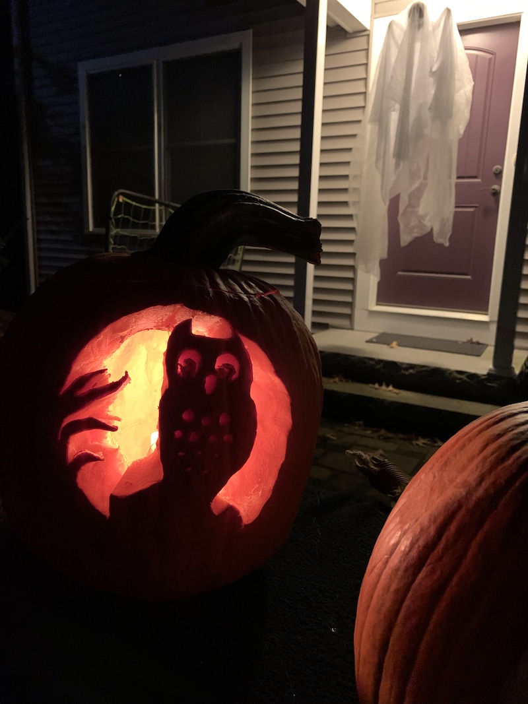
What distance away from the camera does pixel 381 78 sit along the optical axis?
10.8 ft

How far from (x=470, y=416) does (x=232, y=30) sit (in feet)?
14.2

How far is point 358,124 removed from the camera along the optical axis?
4.29 meters

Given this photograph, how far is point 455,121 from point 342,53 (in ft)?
5.26

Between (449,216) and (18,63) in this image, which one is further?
(18,63)

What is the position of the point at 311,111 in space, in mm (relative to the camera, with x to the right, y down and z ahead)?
(321, -1636, 3311)

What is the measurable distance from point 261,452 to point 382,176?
114 inches

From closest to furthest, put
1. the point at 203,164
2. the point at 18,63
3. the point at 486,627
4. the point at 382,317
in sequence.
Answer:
the point at 486,627
the point at 382,317
the point at 203,164
the point at 18,63

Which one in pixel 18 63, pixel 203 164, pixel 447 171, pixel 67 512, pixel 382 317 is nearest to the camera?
pixel 67 512

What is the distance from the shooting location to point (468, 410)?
2760mm

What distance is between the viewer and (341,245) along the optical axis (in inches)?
179

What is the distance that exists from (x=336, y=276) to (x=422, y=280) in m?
0.79

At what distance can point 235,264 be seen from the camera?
446 cm

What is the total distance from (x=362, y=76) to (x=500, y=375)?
2.86 m

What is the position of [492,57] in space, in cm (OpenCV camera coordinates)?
(172, -222, 366)

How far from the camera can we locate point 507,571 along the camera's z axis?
537mm

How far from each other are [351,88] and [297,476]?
4.14 meters

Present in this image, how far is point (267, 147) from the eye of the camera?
479 centimetres

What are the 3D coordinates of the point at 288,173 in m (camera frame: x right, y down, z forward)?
(0.24, -1.74, 4.72)

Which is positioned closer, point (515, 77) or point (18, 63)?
point (515, 77)

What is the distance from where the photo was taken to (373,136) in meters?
3.39

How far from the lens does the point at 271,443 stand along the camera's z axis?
1.00 meters

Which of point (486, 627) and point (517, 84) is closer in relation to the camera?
point (486, 627)
